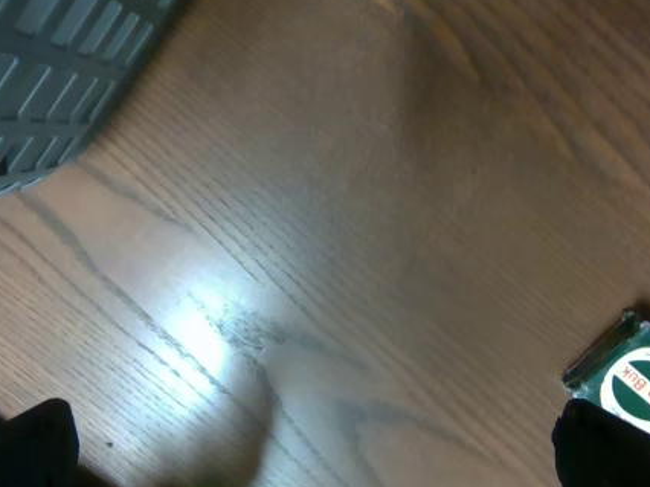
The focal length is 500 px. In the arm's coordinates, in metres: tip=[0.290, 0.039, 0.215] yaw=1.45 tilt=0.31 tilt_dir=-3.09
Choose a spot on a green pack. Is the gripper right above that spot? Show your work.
Green pack: at (637, 374)
Where the gripper would land: (327, 255)
Gap right in the image: about 0.184 m
Gap up in the image: about -0.064 m
Image right, in the arm's axes = (cos(yaw), sin(yaw)) = (cos(1.45), sin(1.45)) = (0.121, 0.993)
Image up, in the arm's axes = (-sin(yaw), cos(yaw)) = (-0.993, 0.121)
Move = gap right * image right + gap up * image up = 0.184 * (0.121, 0.993) + (-0.064) * (-0.993, 0.121) = (0.086, 0.175) m
Target = tip + move = (0.290, 0.039) + (0.086, 0.175) = (0.376, 0.214) m
Length of the move = sqrt(0.086^2 + 0.175^2) = 0.195 m
Lined up (within 0.02 m)? 0.195 >= 0.02, so no
